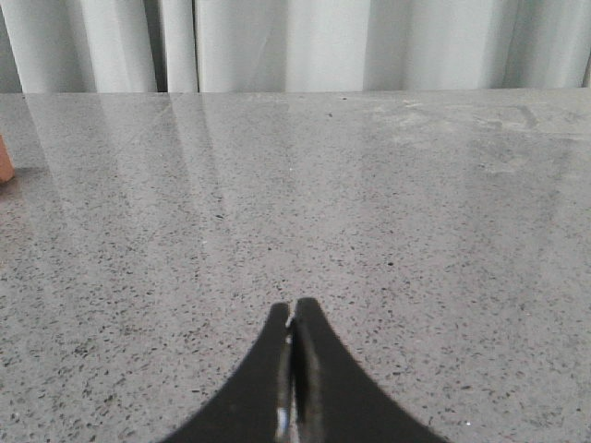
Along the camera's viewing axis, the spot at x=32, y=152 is 44.4 cm out.
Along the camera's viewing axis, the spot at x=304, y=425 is 9.1 cm out.
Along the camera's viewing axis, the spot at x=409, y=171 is 38.7 cm out.
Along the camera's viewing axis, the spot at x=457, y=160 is 40.5 cm out.
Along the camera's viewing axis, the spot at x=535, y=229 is 29.9 cm out.
